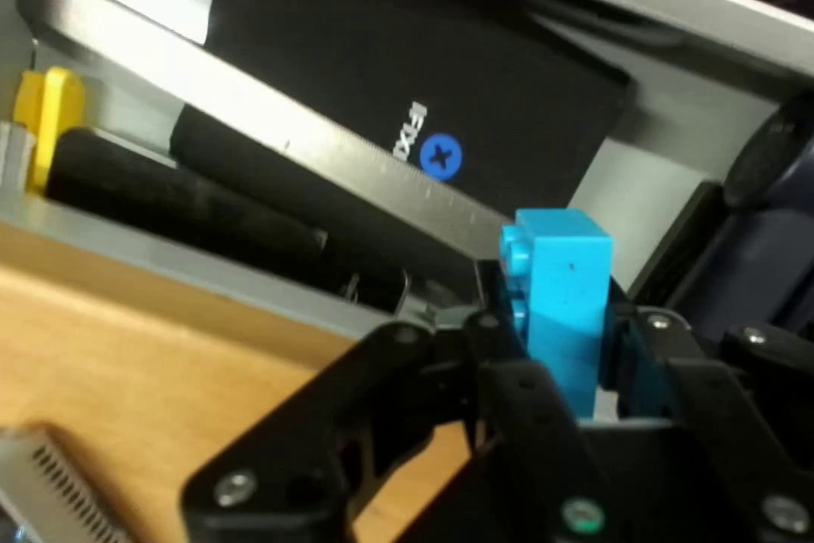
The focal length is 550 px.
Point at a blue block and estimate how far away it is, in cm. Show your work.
Location: (570, 317)
Edge pixels: (511, 310), (605, 315)
Span in pixels = sqrt((605 - 511)^2 + (315 - 310)^2) = 94 px
Real span: about 2.5 cm
Depth = focal length * real span / span in pixels = 550 * 2.5 / 94 = 14.6 cm
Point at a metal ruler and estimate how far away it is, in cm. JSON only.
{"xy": [283, 131], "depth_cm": 28.4}
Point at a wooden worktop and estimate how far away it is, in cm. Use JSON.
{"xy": [133, 362], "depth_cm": 18.9}
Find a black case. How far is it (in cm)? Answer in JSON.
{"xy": [464, 84], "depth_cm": 27.6}
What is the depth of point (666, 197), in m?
0.317
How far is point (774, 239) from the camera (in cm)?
26.6
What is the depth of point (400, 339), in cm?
11.8
